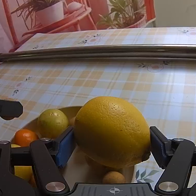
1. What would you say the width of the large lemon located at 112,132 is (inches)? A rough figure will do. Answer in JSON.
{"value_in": 2}
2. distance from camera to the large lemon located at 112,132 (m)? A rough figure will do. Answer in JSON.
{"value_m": 0.11}
